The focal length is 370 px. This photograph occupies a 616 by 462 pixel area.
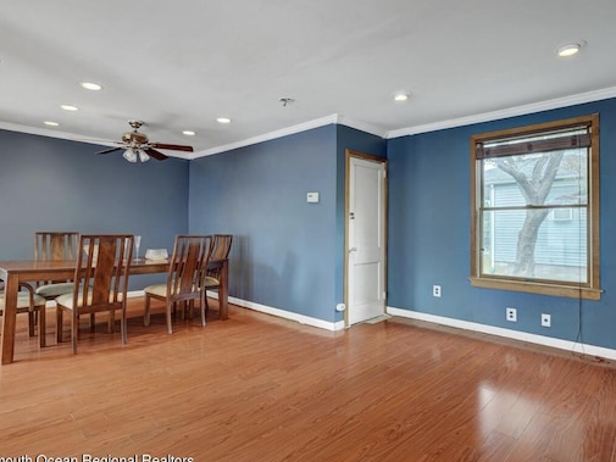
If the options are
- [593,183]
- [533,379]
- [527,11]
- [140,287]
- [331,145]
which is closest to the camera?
[527,11]

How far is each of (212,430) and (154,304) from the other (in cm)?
351

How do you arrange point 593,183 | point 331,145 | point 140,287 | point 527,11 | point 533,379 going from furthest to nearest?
point 140,287 > point 331,145 > point 593,183 > point 533,379 > point 527,11

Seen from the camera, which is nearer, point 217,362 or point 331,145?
point 217,362

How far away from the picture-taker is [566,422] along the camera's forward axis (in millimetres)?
2163

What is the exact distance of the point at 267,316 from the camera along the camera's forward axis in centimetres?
469

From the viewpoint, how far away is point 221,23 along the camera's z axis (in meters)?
2.25

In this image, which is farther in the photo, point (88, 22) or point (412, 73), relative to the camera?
point (412, 73)

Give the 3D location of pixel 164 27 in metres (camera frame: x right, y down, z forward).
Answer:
(-0.87, -1.24, 2.28)

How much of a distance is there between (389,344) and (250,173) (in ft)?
9.40

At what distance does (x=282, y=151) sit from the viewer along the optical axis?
15.2 feet

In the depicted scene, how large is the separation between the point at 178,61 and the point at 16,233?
351 cm

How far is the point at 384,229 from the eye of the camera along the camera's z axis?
185 inches

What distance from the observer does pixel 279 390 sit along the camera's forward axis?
2.56 m

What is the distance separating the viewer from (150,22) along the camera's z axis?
2.23m

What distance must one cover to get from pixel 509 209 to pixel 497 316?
1.11 meters

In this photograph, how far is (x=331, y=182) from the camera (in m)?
4.07

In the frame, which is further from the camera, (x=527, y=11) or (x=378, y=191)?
(x=378, y=191)

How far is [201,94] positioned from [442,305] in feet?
11.1

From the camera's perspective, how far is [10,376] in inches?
106

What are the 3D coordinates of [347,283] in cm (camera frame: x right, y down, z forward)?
(44, 59, 418)

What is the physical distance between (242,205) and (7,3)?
3.38m

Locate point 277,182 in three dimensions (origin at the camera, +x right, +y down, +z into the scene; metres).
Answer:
(-0.38, -0.61, 4.69)
